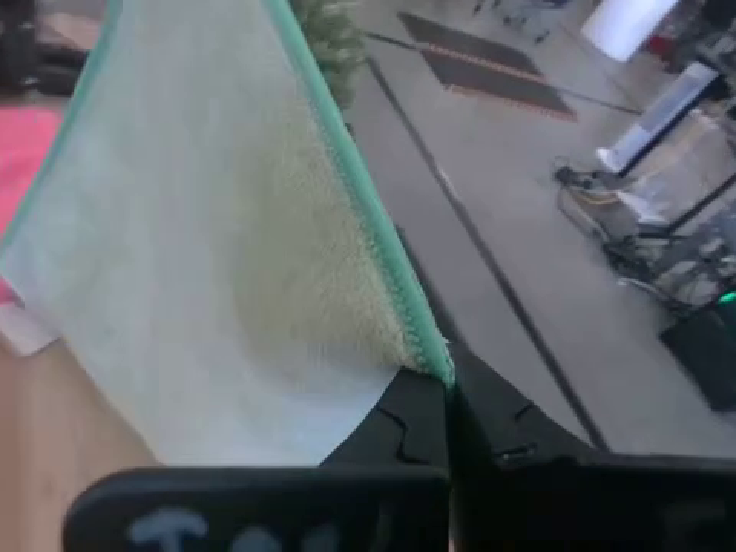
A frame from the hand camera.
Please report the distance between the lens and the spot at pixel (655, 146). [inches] about 139.2 inches
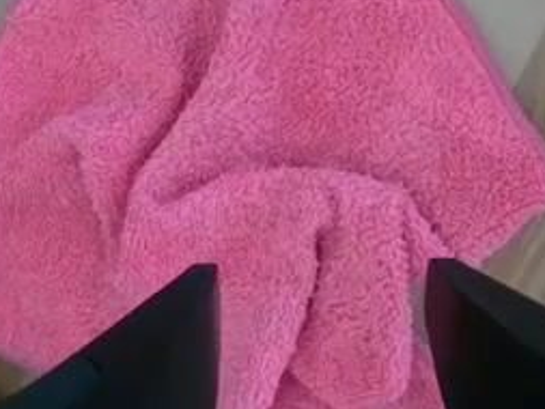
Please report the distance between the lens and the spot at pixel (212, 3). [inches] about 10.4 inches
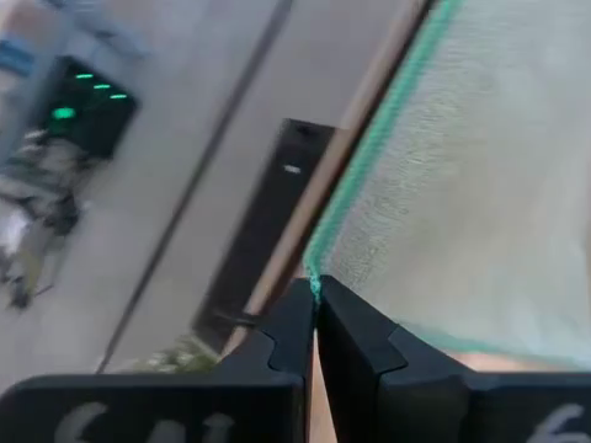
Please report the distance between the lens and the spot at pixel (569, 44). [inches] about 17.5 inches
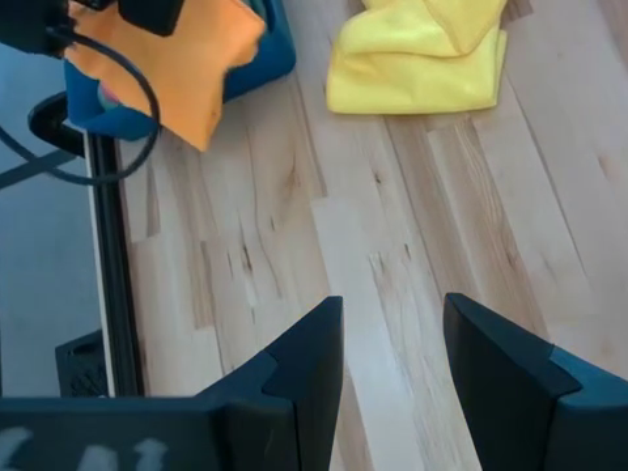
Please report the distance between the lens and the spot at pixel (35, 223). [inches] about 68.4 inches
